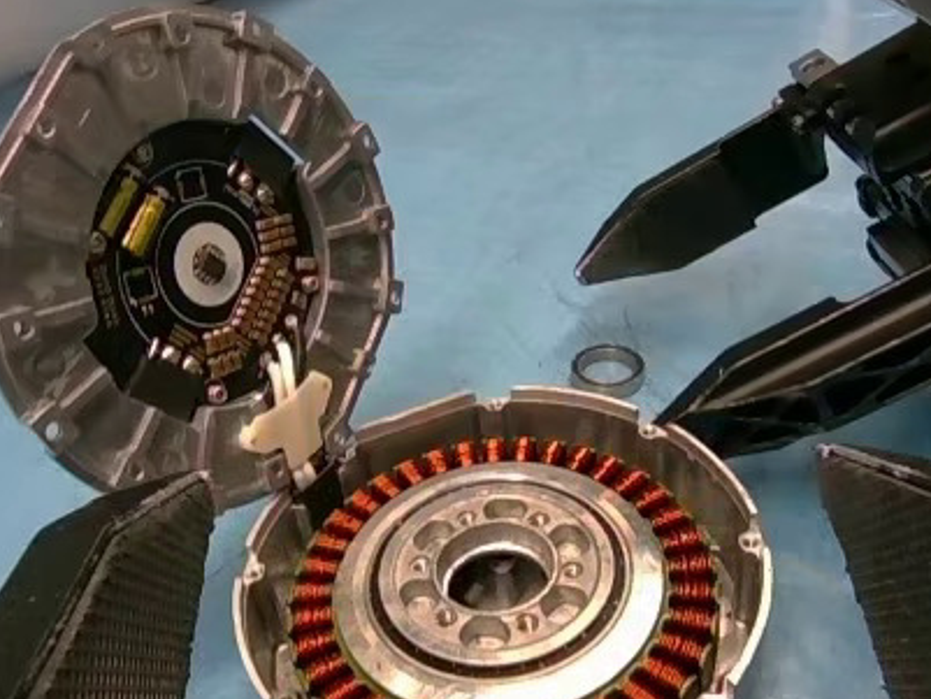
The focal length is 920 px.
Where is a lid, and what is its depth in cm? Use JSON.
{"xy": [182, 242], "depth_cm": 16.4}
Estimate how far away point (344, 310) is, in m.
0.194
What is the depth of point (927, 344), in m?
0.181
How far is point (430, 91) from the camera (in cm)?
43.7
